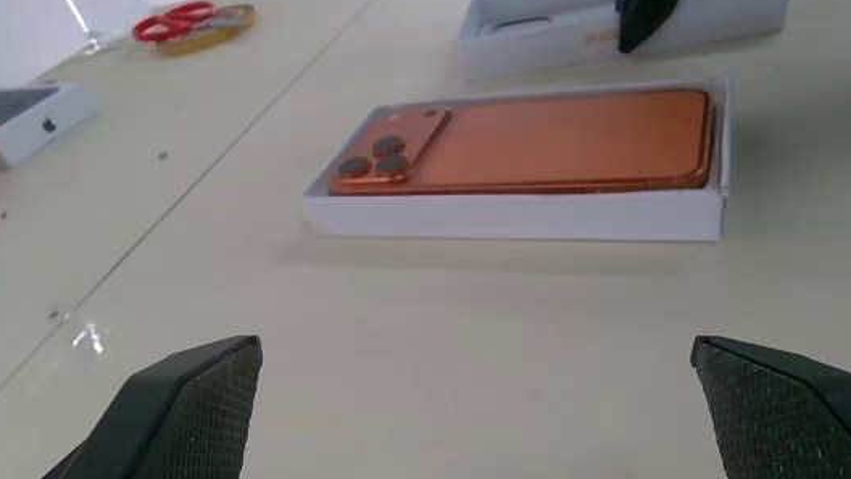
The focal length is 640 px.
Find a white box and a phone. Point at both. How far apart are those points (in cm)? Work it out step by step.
White box: at (685, 216), depth: about 21.6 cm
Phone: at (592, 128), depth: about 26.0 cm
Gap across the image: about 4.7 cm
Depth gap = 26.0 - 21.6 = 4.4 cm
Total distance = sqrt(gap across the image^2 + depth gap^2) = sqrt(4.7^2 + 4.4^2) = 6.4 cm
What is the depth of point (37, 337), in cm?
28.6
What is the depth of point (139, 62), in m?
0.64
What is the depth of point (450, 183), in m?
0.26
